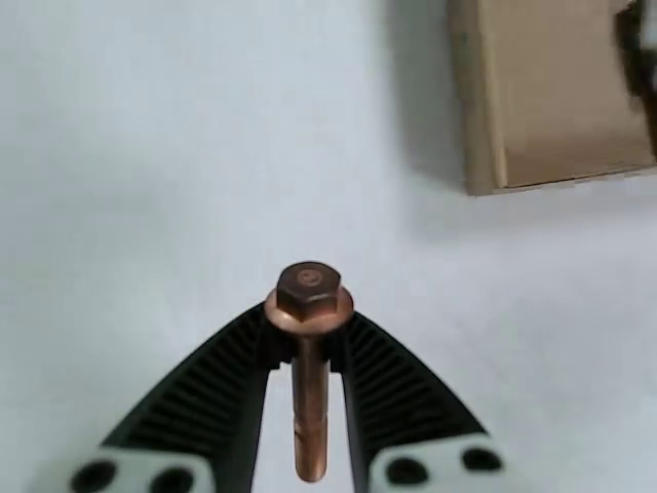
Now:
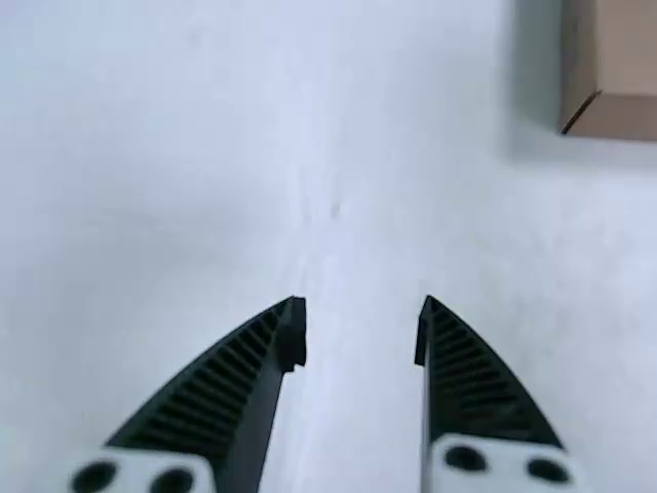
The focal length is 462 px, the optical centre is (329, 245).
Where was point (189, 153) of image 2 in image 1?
[39, 308]
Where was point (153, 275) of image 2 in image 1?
[57, 460]
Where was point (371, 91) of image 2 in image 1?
[228, 178]
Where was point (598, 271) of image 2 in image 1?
[534, 347]
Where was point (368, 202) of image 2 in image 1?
hidden
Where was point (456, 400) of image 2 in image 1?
on the gripper
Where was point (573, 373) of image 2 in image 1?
[525, 461]
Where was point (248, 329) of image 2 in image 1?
on the gripper
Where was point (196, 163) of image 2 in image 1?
[52, 319]
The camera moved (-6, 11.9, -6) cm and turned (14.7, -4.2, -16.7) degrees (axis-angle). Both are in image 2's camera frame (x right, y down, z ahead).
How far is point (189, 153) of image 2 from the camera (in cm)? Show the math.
In image 1: (39, 308)
Lens distortion: small
With the camera's turn undone = (39, 308) rotated by (-14.7, 4.2, 16.7) degrees = (49, 344)
Parallax in y = 344 - 153 = 191 px
Pixels from centre = 344 - 245 = 99 px
Depth = (focal length * move down - pixels from centre * move ahead) / parallax = (462 * 11.9 - 99 * (-6)) / 191 = (5497.8 - (-594)) / 191 = 6091.8 / 191 = 31.9 cm
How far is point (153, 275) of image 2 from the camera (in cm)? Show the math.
In image 1: (57, 460)
Lens distortion: small
With the camera's turn undone = (57, 460) rotated by (-14.7, 4.2, 16.7) degrees = (-6, 512)
Parallax in y = 512 - 275 = 237 px
Pixels from centre = 512 - 245 = 267 px
Depth = (focal length * move down - pixels from centre * move ahead) / parallax = (462 * 11.9 - 267 * (-6)) / 237 = (5497.8 - (-1602)) / 237 = 7099.8 / 237 = 30.0 cm
